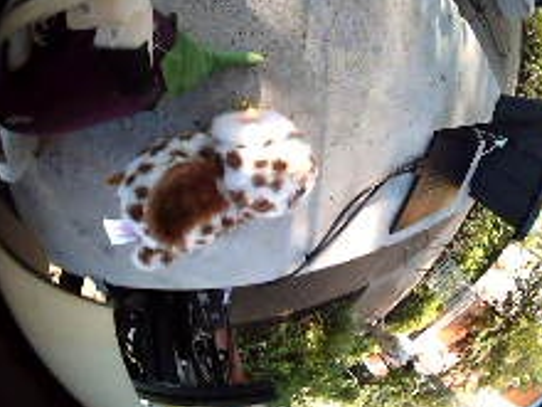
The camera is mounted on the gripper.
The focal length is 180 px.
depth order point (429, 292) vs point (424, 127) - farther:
point (429, 292)
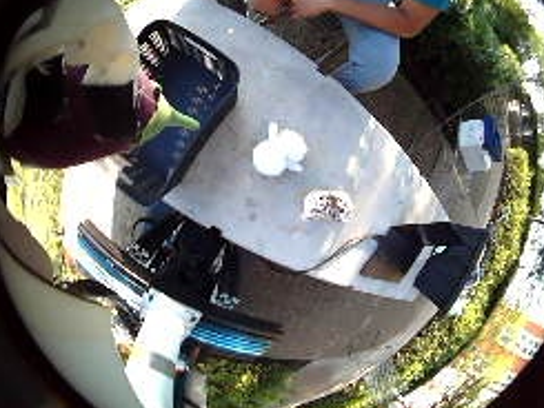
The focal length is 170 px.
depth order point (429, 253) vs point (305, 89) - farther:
point (429, 253)
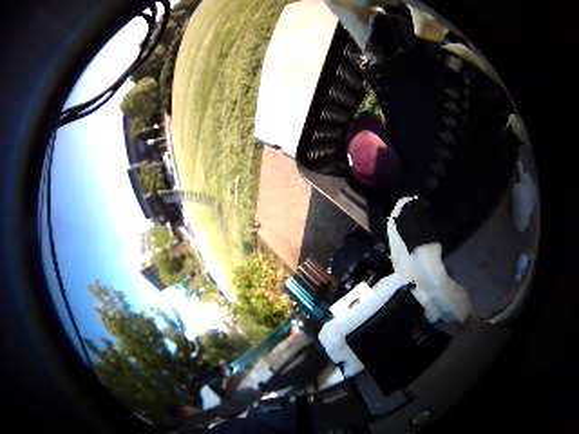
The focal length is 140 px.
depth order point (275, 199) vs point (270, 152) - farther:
point (275, 199)
